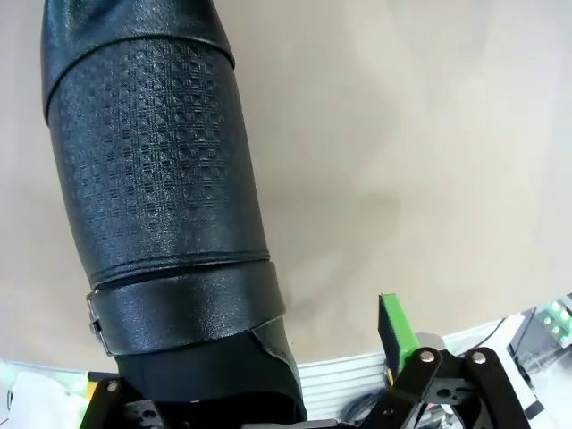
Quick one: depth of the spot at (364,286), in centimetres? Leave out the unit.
22
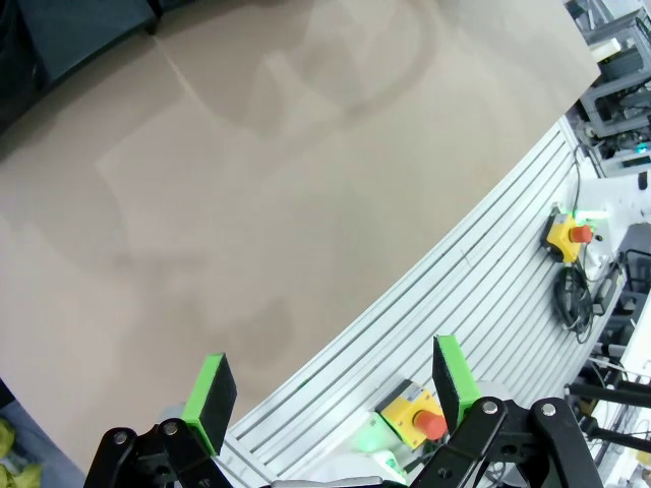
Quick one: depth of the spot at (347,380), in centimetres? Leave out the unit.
53
